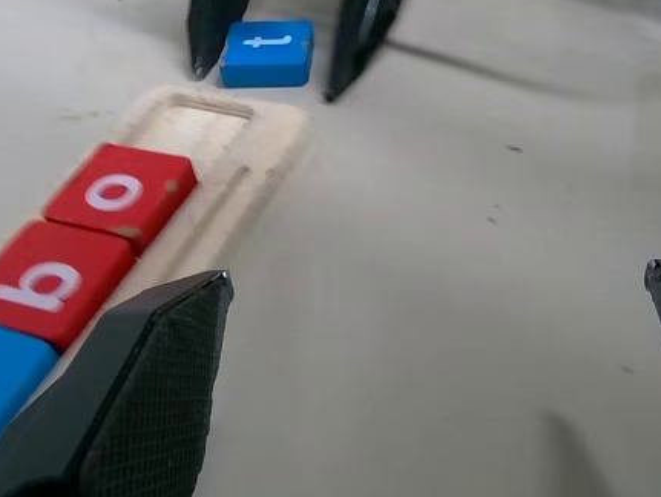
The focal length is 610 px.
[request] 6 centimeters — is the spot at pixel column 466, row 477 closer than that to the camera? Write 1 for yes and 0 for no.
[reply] 0
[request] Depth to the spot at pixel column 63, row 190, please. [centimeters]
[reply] 17.3 centimeters
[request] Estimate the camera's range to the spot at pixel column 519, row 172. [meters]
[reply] 0.176 meters
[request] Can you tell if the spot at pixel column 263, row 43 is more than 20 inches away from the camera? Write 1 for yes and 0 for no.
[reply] 0
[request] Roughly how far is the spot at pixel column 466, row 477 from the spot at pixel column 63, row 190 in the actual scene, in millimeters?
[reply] 130 millimeters
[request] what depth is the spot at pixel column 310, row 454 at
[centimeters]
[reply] 12.5 centimeters
